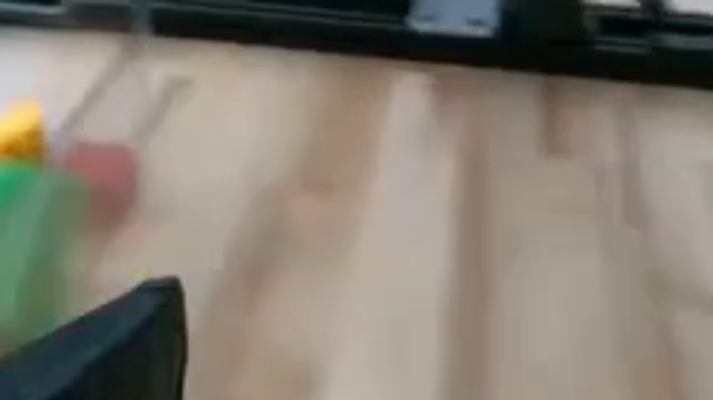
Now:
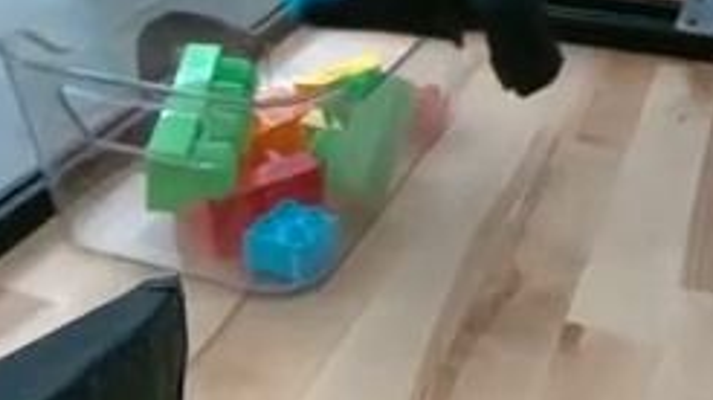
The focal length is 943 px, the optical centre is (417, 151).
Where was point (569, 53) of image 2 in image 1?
[286, 64]
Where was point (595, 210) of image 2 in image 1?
[332, 300]
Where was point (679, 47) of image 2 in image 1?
[411, 50]
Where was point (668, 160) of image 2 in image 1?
[414, 211]
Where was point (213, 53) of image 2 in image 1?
out of view
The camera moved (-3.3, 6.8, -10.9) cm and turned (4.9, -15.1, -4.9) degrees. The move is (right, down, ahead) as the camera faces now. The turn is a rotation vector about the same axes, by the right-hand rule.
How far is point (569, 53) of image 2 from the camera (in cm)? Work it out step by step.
In image 1: (286, 64)
Lens distortion: small
With the camera's turn undone = (286, 64) rotated by (-4.9, 15.1, 4.9) degrees = (540, 145)
Parallax in y = 145 - 53 = 92 px
Pixels from centre = 145 - 151 = -6 px
Depth = (focal length · move down - pixels from centre · move ahead) / parallax = (943 · 6.8 - (-6) · (-10.9)) / 92 = (6412.4 - 65.4) / 92 = 6347 / 92 = 69.0 cm
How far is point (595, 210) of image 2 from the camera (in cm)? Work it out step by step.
In image 1: (332, 300)
Lens distortion: small
With the camera's turn undone = (332, 300) rotated by (-4.9, 15.1, 4.9) degrees = (567, 389)
Parallax in y = 389 - 210 = 179 px
Pixels from centre = 389 - 151 = 238 px
Depth = (focal length · move down - pixels from centre · move ahead) / parallax = (943 · 6.8 - 238 · (-10.9)) / 179 = (6412.4 - (-2594.2)) / 179 = 9006.6 / 179 = 50.3 cm
